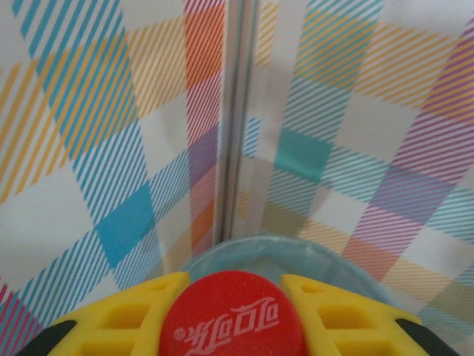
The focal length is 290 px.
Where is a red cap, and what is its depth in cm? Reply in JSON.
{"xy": [231, 313], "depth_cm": 6.8}
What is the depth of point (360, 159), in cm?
44.8
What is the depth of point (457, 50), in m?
0.321
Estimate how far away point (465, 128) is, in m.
0.358
